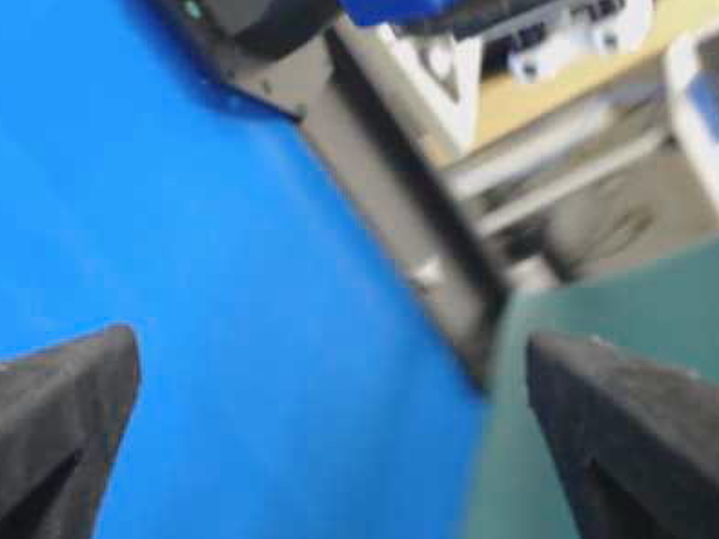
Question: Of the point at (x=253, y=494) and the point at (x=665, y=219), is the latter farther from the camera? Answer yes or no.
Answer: yes

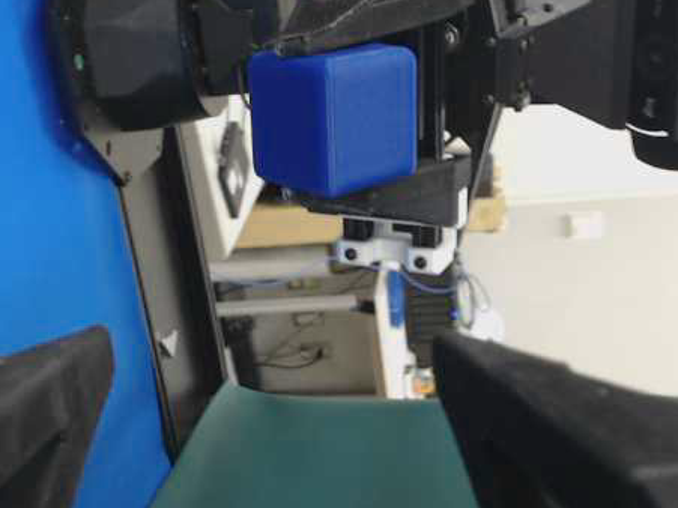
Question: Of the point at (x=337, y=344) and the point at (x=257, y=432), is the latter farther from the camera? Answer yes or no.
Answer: no

